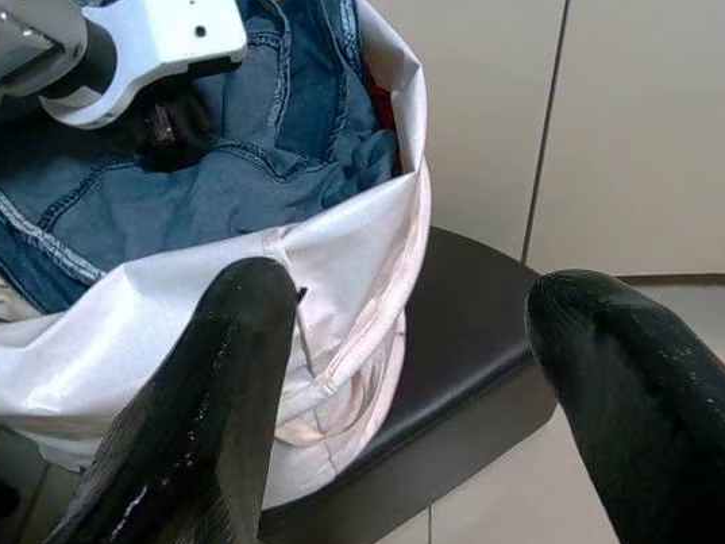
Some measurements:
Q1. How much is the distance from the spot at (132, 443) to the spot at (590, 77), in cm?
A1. 58.9cm

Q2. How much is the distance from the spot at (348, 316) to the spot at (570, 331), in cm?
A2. 22.9cm

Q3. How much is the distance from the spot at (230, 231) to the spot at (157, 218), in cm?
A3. 4.2cm

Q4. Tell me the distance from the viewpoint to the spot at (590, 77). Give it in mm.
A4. 543mm

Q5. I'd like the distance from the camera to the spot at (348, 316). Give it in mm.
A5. 310mm

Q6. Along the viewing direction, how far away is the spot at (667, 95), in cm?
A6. 55.0cm

